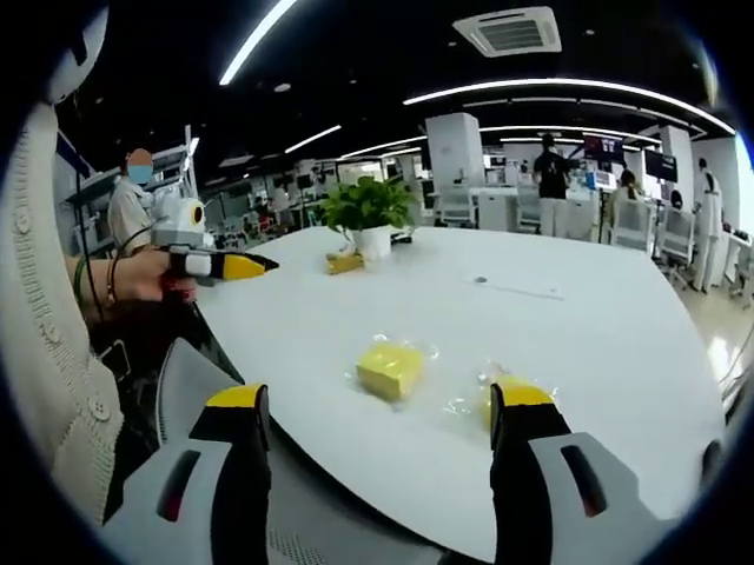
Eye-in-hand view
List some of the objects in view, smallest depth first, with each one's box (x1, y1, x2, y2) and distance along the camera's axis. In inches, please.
- yellow wrapped block: [357, 344, 423, 401], 13.7 in
- green potted plant: [322, 177, 415, 260], 32.0 in
- yellow wrapped block: [326, 253, 364, 275], 34.6 in
- white office chair: [516, 187, 541, 232], 107.1 in
- white office chair: [478, 193, 509, 232], 117.1 in
- white office chair: [438, 186, 476, 226], 135.4 in
- computer monitor: [421, 144, 431, 171], 206.6 in
- computer monitor: [297, 175, 313, 190], 218.5 in

